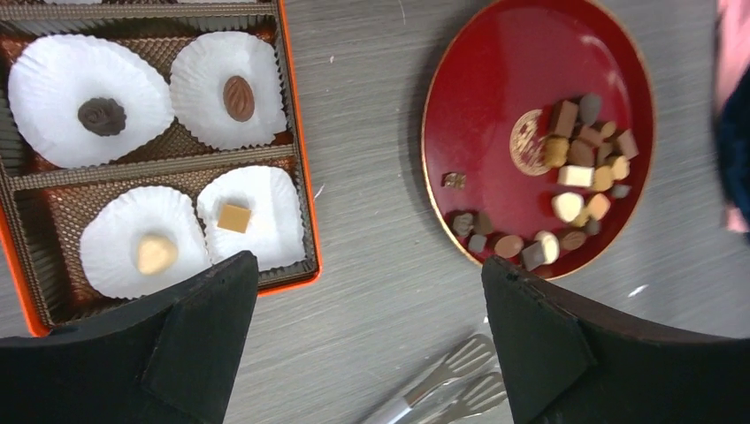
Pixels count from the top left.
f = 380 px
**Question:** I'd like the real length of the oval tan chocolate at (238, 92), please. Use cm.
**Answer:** around 3.5 centimetres

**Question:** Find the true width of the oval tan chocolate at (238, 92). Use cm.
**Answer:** around 2.4 centimetres

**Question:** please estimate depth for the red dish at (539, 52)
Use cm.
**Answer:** around 40.9 centimetres

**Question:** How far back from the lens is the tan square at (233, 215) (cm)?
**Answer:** around 31.6 centimetres

